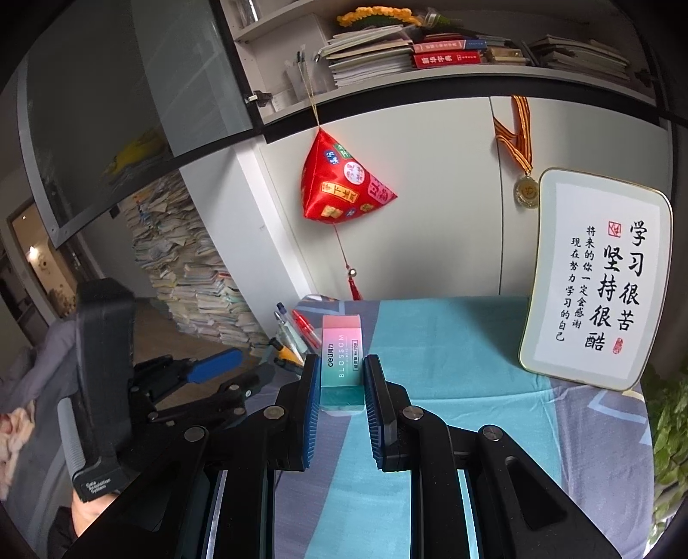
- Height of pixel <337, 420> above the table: 0.000 m
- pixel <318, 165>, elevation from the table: 0.227 m
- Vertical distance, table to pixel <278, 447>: 0.219 m
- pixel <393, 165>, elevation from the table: 0.181 m
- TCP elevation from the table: 0.186 m
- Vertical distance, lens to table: 0.288 m
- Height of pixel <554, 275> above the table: 0.111 m
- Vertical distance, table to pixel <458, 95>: 0.308 m
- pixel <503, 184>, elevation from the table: 0.122 m
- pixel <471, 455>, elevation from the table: 0.207 m
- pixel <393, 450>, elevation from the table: 0.210 m
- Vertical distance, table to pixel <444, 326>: 0.000 m
